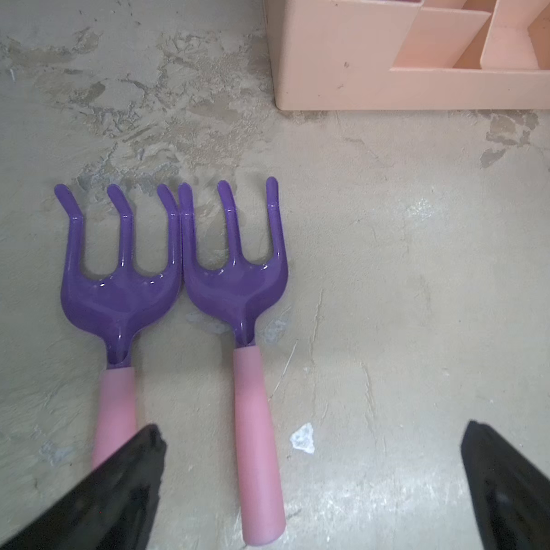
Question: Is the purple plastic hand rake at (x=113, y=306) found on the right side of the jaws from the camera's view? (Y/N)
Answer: N.

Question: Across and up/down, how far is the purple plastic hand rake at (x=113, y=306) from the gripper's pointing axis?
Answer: 131 millimeters to the left, 22 millimeters down.

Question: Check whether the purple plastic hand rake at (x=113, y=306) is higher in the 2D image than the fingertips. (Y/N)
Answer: Y.

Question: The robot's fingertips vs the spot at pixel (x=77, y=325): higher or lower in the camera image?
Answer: Lower.

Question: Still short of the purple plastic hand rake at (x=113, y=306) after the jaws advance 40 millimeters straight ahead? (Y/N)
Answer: Y.

